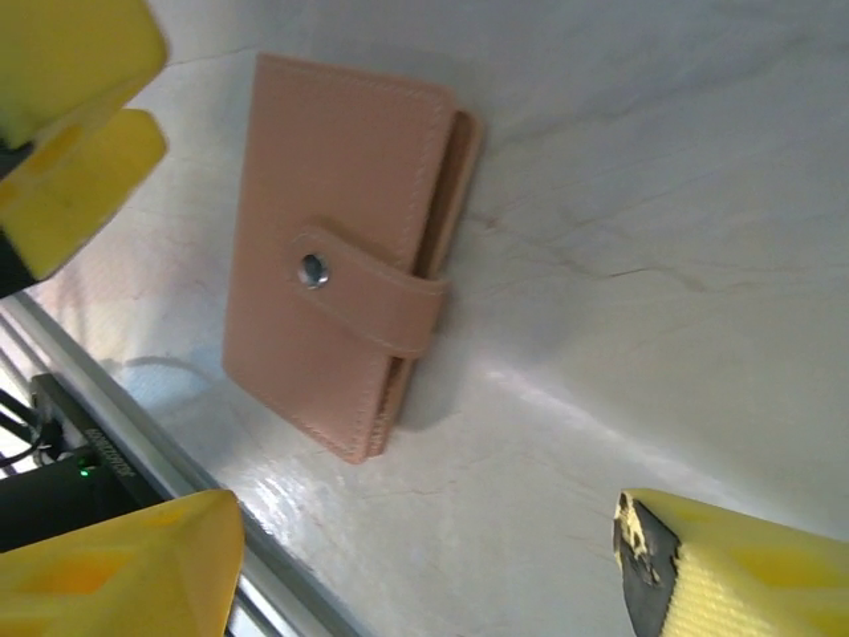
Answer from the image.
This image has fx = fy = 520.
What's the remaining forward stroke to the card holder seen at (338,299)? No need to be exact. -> About 6 centimetres.
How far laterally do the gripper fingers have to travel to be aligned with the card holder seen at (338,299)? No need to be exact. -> 2 centimetres to the left.
